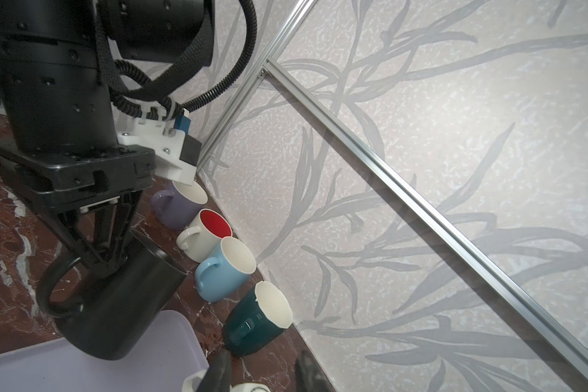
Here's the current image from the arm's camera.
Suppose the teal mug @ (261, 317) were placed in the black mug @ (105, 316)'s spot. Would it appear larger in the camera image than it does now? yes
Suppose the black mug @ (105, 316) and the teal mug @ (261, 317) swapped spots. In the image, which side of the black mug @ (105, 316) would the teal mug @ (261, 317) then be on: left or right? left
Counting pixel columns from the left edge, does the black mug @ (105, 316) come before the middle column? yes
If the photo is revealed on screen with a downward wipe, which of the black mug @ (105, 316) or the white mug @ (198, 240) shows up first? the white mug
